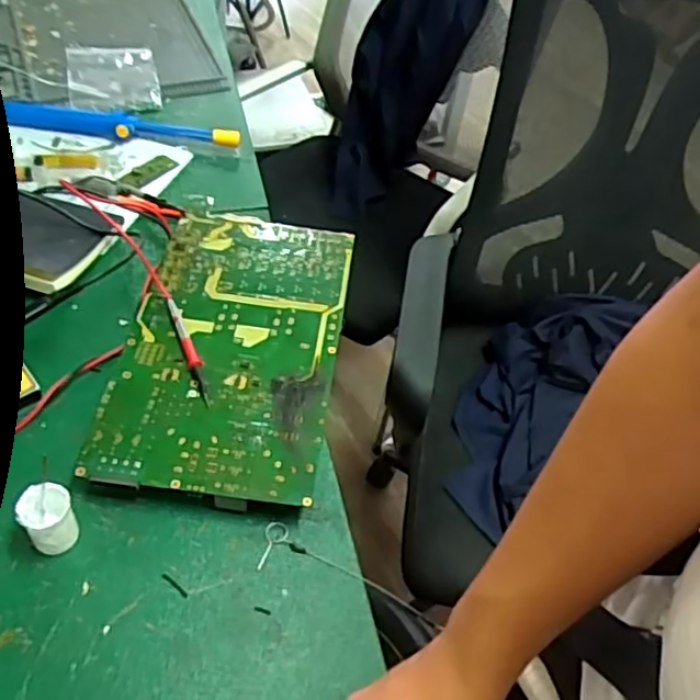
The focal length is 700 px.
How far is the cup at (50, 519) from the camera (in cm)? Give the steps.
Edges: (46, 481), (47, 556)
Real size ≈ 5.9 cm
Size in pixels = √((47 - 46)² + (556 - 481)²) = 75 px
Depth = focal length · real size / size in pixels = 700 · 5.9 / 75 = 55.1 cm
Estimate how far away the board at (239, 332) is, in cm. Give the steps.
Edges: (234, 215), (188, 493)
Real size ≈ 27.8 cm
Size in pixels = √((234 - 188)² + (493 - 215)²) = 282 px
Depth = focal length · real size / size in pixels = 700 · 27.8 / 282 = 69.0 cm
